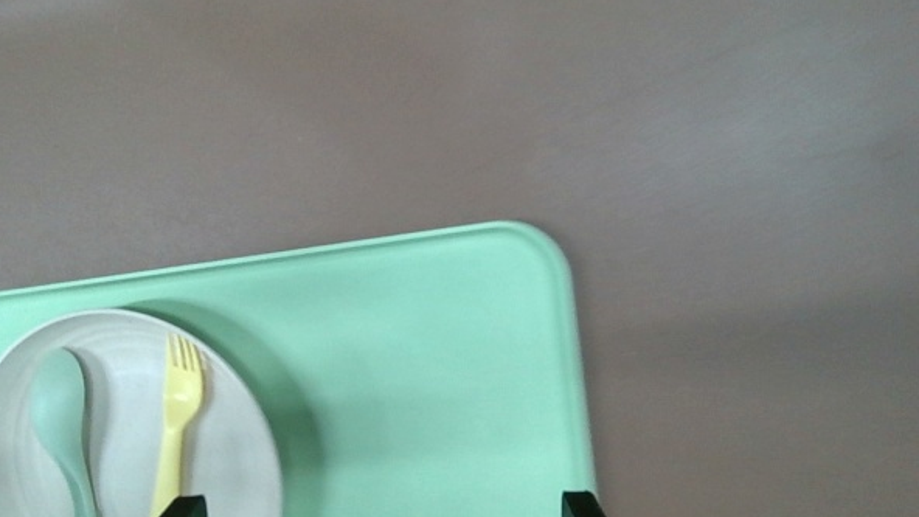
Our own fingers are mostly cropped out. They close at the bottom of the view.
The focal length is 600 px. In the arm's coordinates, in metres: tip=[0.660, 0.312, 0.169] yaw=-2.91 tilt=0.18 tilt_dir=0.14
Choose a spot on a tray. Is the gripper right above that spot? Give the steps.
Tray: pixel (410, 364)
Going straight down, the gripper lands at: (459, 362)
Offset right in the picture ≈ -0.028 m
Offset up in the picture ≈ -0.001 m
Picture right, in the arm's axes = (cos(yaw), sin(yaw)) = (cos(-2.91), sin(-2.91)) = (-0.973, -0.230)
Picture up, in the arm's axes = (-sin(yaw), cos(yaw)) = (0.230, -0.973)
Move = offset right × picture right + offset up × picture up = -0.028 × (-0.973, -0.230) + (-0.001) × (0.230, -0.973) = (0.027, 0.007) m
Target = tip + move = (0.660, 0.312) + (0.027, 0.007) = (0.687, 0.319) m
Length of the move = √(0.027² + 0.007²) = 0.028 m
Lined up (within 0.02 m)? 0.028 ≥ 0.02, so no
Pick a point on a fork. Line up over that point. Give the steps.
Fork: pixel (185, 367)
Going straight down, the gripper lands at: (459, 362)
Offset right in the picture ≈ -0.157 m
Offset up in the picture ≈ -0.004 m
Picture right, in the arm's axes = (cos(yaw), sin(yaw)) = (cos(-2.91), sin(-2.91)) = (-0.973, -0.230)
Picture up, in the arm's axes = (-sin(yaw), cos(yaw)) = (0.230, -0.973)
Move = offset right × picture right + offset up × picture up = -0.157 × (-0.973, -0.230) + (-0.004) × (0.230, -0.973) = (0.152, 0.040) m
Target = tip + move = (0.660, 0.312) + (0.152, 0.040) = (0.812, 0.352) m
Length of the move = √(0.152² + 0.040²) = 0.157 m
Lined up before the move (within 0.02 m)? 0.157 ≥ 0.02, so no
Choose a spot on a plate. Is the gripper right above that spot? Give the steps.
Plate: pixel (20, 492)
Going straight down, the gripper lands at: (459, 362)
Offset right in the picture ≈ -0.266 m
Offset up in the picture ≈ -0.083 m
Picture right, in the arm's axes = (cos(yaw), sin(yaw)) = (cos(-2.91), sin(-2.91)) = (-0.973, -0.230)
Picture up, in the arm's axes = (-sin(yaw), cos(yaw)) = (0.230, -0.973)
Move = offset right × picture right + offset up × picture up = -0.266 × (-0.973, -0.230) + (-0.083) × (0.230, -0.973) = (0.240, 0.142) m
Target = tip + move = (0.660, 0.312) + (0.240, 0.142) = (0.900, 0.454) m
Length of the move = √(0.240² + 0.142²) = 0.279 m
Lined up (within 0.02 m)? 0.279 ≥ 0.02, so no
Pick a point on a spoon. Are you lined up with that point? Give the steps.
Spoon: pixel (55, 398)
Going straight down, the gripper lands at: (459, 362)
Offset right in the picture ≈ -0.235 m
Offset up in the picture ≈ -0.023 m
Picture right, in the arm's axes = (cos(yaw), sin(yaw)) = (cos(-2.91), sin(-2.91)) = (-0.973, -0.230)
Picture up, in the arm's axes = (-sin(yaw), cos(yaw)) = (0.230, -0.973)
Move = offset right × picture right + offset up × picture up = -0.235 × (-0.973, -0.230) + (-0.023) × (0.230, -0.973) = (0.223, 0.076) m
Target = tip + move = (0.660, 0.312) + (0.223, 0.076) = (0.883, 0.388) m
Length of the move = √(0.223² + 0.076²) = 0.236 m
Lined up (within 0.02 m)? 0.236 ≥ 0.02, so no
